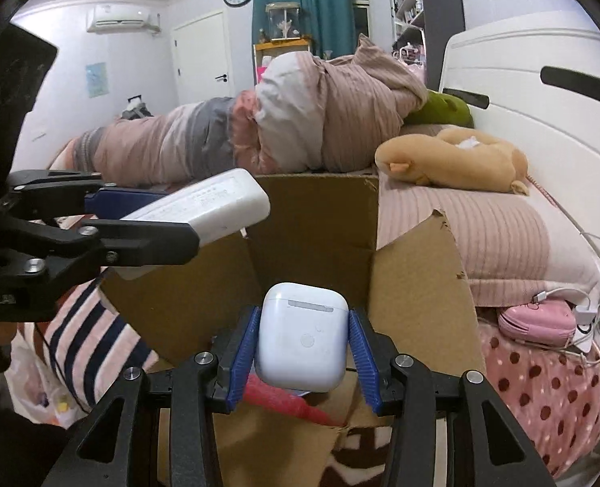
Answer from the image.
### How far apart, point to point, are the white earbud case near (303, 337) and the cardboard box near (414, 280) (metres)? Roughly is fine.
Around 0.08 metres, point to point.

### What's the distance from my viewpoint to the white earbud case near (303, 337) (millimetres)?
The depth is 100 millimetres.

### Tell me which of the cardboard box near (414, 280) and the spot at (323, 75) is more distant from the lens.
The spot at (323, 75), it's more distant.

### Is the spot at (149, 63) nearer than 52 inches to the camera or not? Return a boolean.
False

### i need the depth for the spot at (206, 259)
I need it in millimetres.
Looks like 206 millimetres.

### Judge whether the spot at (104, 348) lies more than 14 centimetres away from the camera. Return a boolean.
True

